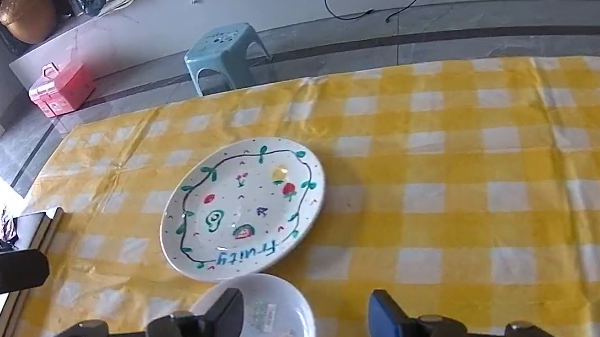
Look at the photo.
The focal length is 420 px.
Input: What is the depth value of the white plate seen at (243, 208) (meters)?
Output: 0.334 m.
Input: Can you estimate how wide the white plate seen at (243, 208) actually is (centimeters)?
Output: 14.4 cm.
